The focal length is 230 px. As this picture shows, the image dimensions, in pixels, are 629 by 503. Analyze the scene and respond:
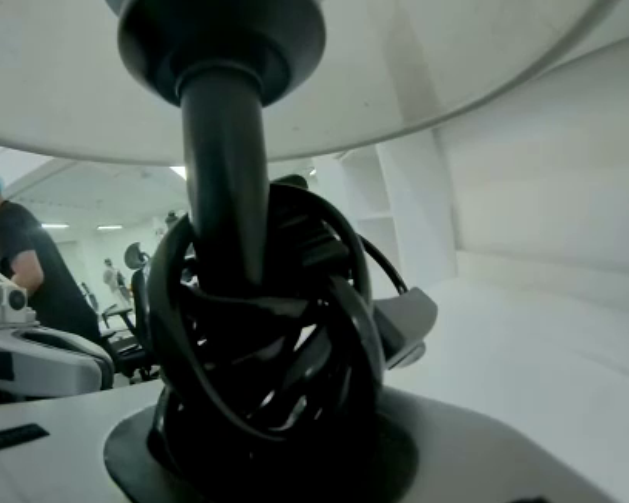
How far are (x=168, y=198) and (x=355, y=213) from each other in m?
3.77

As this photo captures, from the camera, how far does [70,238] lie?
2.87m

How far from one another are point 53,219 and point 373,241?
5154mm

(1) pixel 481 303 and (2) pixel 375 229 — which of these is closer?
(1) pixel 481 303

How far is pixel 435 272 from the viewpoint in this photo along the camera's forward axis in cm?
75.2

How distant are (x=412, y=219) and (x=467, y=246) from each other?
0.738ft

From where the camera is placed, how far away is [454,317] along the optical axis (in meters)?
0.54

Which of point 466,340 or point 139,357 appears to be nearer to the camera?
point 466,340

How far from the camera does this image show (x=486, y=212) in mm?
632

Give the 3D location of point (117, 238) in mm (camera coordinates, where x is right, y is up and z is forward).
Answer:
(-3376, 199, 3151)

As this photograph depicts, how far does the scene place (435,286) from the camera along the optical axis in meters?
0.72

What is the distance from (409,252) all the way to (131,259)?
1.66 meters

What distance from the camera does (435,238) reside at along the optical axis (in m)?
0.74

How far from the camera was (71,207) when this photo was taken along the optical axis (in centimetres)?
267.7

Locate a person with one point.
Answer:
(23,255)

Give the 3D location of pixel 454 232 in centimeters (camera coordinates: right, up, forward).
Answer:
(47.8, 6.1, 76.2)

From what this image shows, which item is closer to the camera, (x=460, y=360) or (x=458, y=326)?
(x=460, y=360)

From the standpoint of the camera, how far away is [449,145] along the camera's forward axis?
2.238 feet
